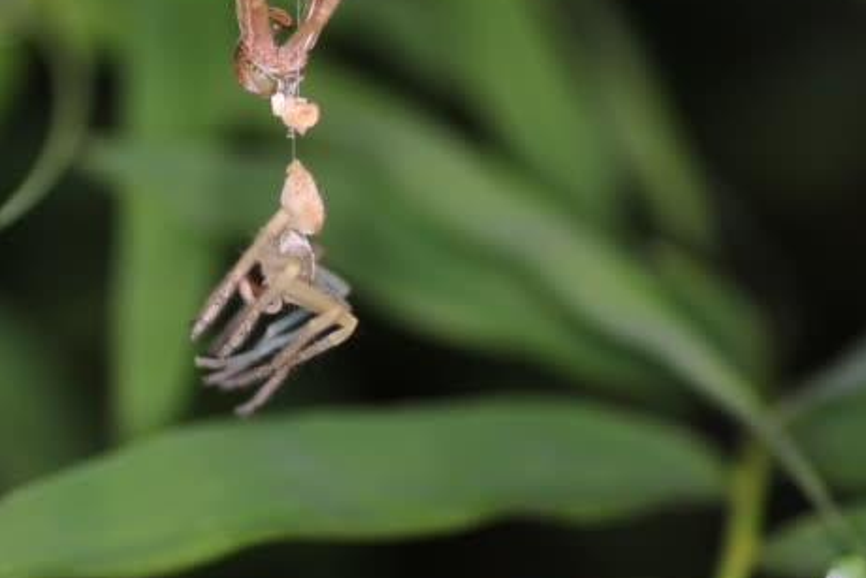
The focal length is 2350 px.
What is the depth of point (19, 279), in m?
0.235
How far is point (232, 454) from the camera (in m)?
0.147
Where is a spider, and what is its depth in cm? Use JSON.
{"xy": [273, 294], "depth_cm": 13.3}
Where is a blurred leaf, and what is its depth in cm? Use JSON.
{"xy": [366, 255], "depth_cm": 18.0}
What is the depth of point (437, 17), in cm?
21.7
